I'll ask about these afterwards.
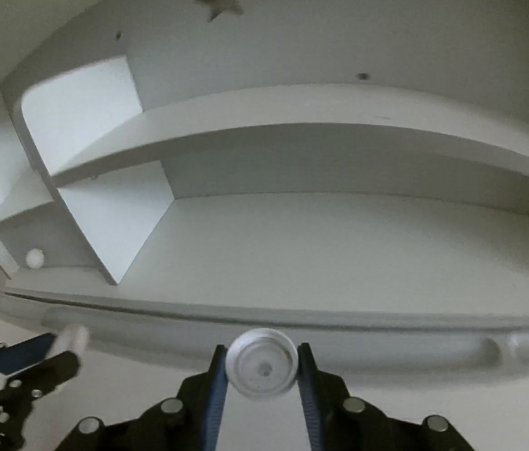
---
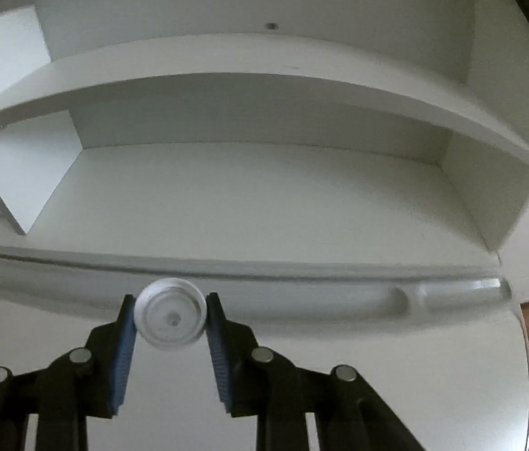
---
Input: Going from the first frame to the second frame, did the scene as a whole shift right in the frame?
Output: no
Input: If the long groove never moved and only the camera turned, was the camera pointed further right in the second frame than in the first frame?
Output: yes
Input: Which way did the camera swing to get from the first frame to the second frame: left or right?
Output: right
